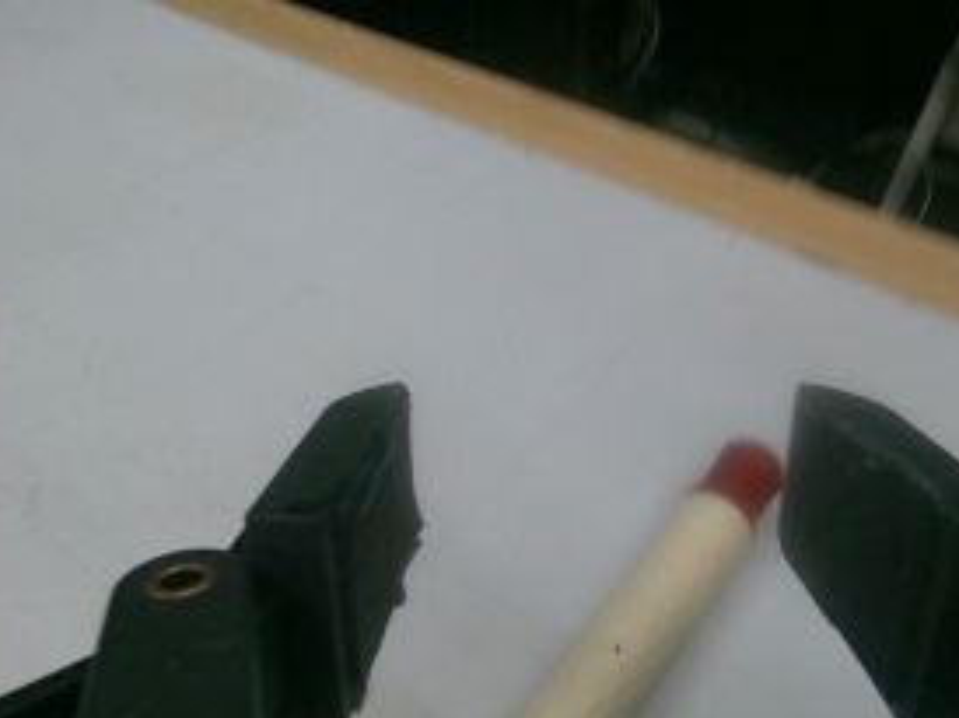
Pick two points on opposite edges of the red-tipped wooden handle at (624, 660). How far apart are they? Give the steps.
Physical size ≈ 2.2 cm
Endpoints: (585, 630), (655, 684)
Size in the image = √((655 - 585)² + (684 - 630)²) = 88 px
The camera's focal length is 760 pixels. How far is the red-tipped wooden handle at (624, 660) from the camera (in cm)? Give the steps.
Depth = focal length · physical size / size in the image = 760 · 2.2 / 88 = 19.0 cm
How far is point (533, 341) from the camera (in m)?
0.294
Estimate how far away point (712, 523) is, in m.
0.211
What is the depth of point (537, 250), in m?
0.336
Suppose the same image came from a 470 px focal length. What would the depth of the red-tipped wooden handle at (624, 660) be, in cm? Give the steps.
Depth = focal length · physical size / size in the image = 470 · 2.2 / 88 = 11.8 cm
